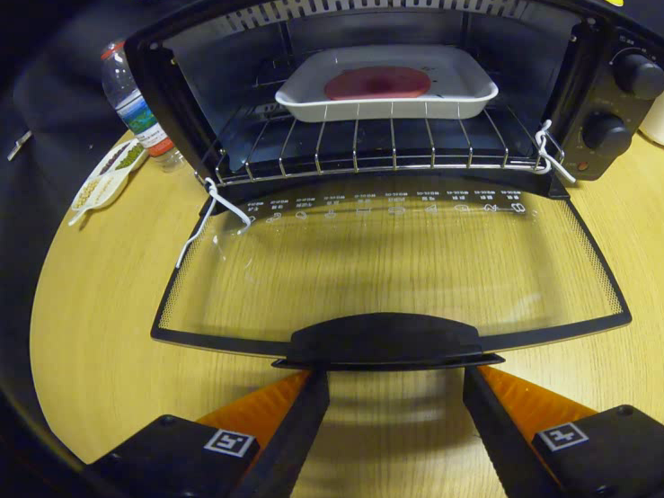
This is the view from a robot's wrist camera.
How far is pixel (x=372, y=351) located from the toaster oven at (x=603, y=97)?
0.228 m
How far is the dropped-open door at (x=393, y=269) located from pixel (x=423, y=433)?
0.122 m
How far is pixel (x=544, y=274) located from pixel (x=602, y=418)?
0.143 m
